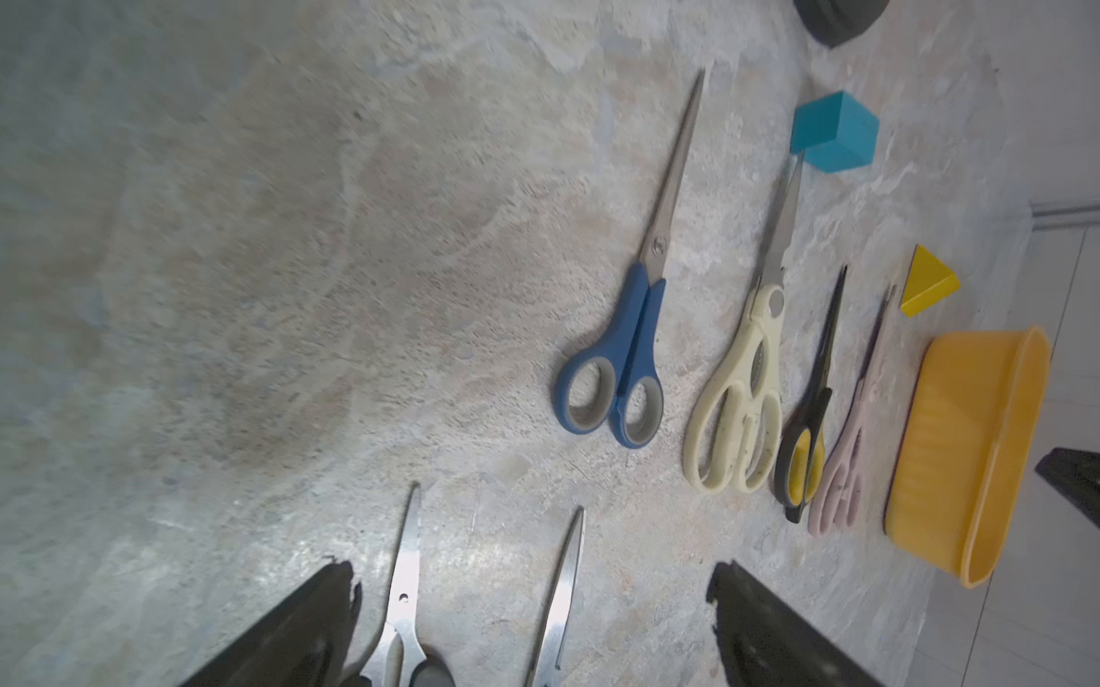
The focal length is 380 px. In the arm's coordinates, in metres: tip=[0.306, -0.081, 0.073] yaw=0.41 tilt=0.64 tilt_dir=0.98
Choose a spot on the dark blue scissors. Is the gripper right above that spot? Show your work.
Dark blue scissors: at (620, 354)
Going straight down, the gripper lands at: (450, 481)
Gap right in the image ≈ 0.078 m
Gap up in the image ≈ 0.041 m
Image right, in the arm's axes = (cos(yaw), sin(yaw)) = (cos(0.41), sin(0.41)) = (0.917, 0.399)
Image up, in the arm's axes = (-sin(yaw), cos(yaw)) = (-0.399, 0.917)
Move = gap right × image right + gap up × image up = 0.078 × (0.917, 0.399) + 0.041 × (-0.399, 0.917) = (0.055, 0.069) m
Target = tip + move = (0.306, -0.081) + (0.055, 0.069) = (0.361, -0.012) m
Distance to move = √(0.055² + 0.069²) = 0.088 m
Lined up (within 0.02 m)? 0.088 ≥ 0.02, so no
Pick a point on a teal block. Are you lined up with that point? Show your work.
Teal block: at (834, 132)
Going straight down, the gripper lands at: (450, 481)
Gap right in the image ≈ 0.218 m
Gap up in the image ≈ 0.151 m
Image right, in the arm's axes = (cos(yaw), sin(yaw)) = (cos(0.41), sin(0.41)) = (0.917, 0.399)
Image up, in the arm's axes = (-sin(yaw), cos(yaw)) = (-0.399, 0.917)
Move = gap right × image right + gap up × image up = 0.218 × (0.917, 0.399) + 0.151 × (-0.399, 0.917) = (0.140, 0.225) m
Target = tip + move = (0.306, -0.081) + (0.140, 0.225) = (0.446, 0.144) m
Distance to move = √(0.140² + 0.225²) = 0.265 m
Lined up (within 0.02 m)? 0.265 ≥ 0.02, so no
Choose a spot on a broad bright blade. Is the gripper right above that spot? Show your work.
Broad bright blade: at (785, 222)
Going straight down, the gripper lands at: (450, 481)
Gap right in the image ≈ 0.210 m
Gap up in the image ≈ 0.107 m
Image right, in the arm's axes = (cos(yaw), sin(yaw)) = (cos(0.41), sin(0.41)) = (0.917, 0.399)
Image up, in the arm's axes = (-sin(yaw), cos(yaw)) = (-0.399, 0.917)
Move = gap right × image right + gap up × image up = 0.210 × (0.917, 0.399) + 0.107 × (-0.399, 0.917) = (0.150, 0.182) m
Target = tip + move = (0.306, -0.081) + (0.150, 0.182) = (0.456, 0.101) m
Distance to move = √(0.150² + 0.182²) = 0.236 m
Lined up (within 0.02 m)? 0.236 ≥ 0.02, so no
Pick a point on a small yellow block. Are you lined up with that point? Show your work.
Small yellow block: at (934, 282)
Going straight down, the gripper lands at: (450, 481)
Gap right in the image ≈ 0.441 m
Gap up in the image ≈ 0.078 m
Image right, in the arm's axes = (cos(yaw), sin(yaw)) = (cos(0.41), sin(0.41)) = (0.917, 0.399)
Image up, in the arm's axes = (-sin(yaw), cos(yaw)) = (-0.399, 0.917)
Move = gap right × image right + gap up × image up = 0.441 × (0.917, 0.399) + 0.078 × (-0.399, 0.917) = (0.373, 0.247) m
Target = tip + move = (0.306, -0.081) + (0.373, 0.247) = (0.679, 0.166) m
Distance to move = √(0.373² + 0.247²) = 0.447 m
Lined up (within 0.02 m)? 0.447 ≥ 0.02, so no
